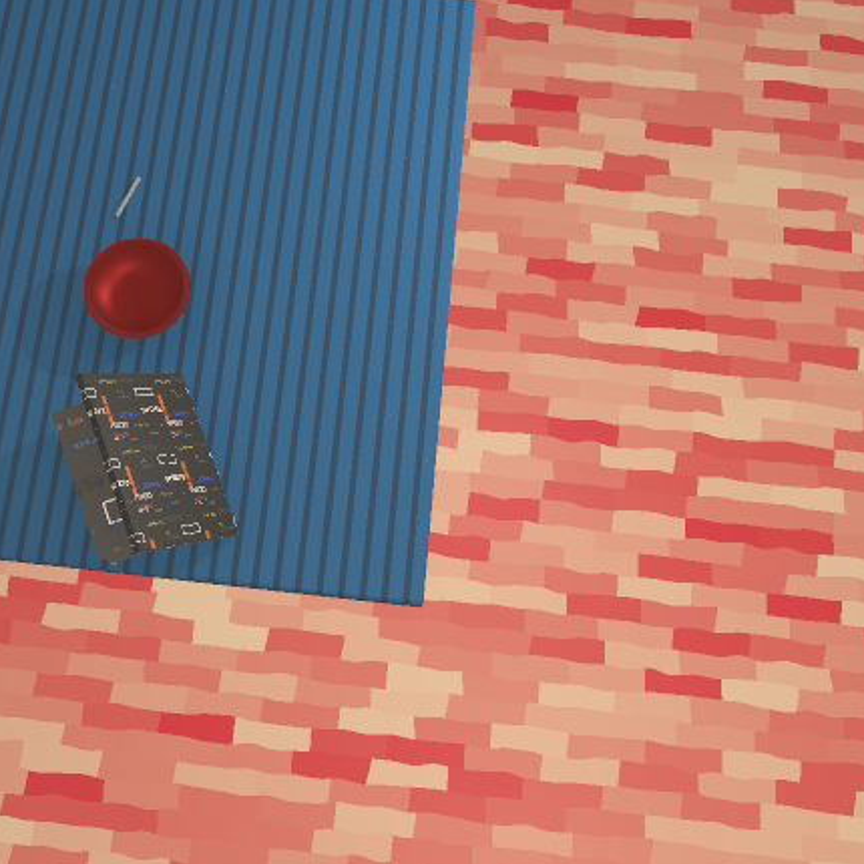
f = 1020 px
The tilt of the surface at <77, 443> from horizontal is 0°.
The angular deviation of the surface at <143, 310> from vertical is 90°.
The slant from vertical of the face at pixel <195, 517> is 39°.
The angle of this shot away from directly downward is 15°.
